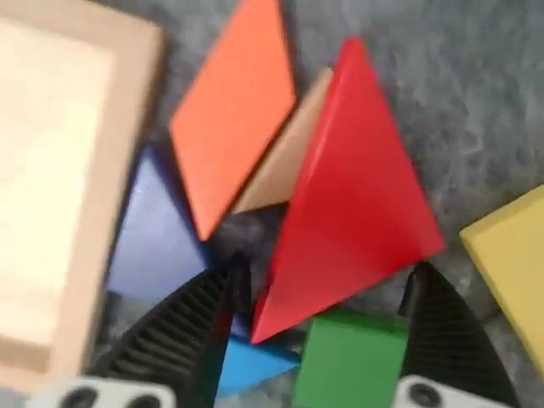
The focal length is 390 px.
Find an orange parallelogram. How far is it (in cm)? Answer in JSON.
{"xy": [236, 116], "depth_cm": 10.5}
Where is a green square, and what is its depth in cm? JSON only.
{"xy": [349, 361], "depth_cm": 12.5}
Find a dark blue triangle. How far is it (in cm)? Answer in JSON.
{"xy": [152, 243], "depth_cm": 11.6}
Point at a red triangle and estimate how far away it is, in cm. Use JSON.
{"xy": [349, 186], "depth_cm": 10.2}
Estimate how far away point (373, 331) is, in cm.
12.2
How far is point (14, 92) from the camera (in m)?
0.106
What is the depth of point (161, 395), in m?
0.071
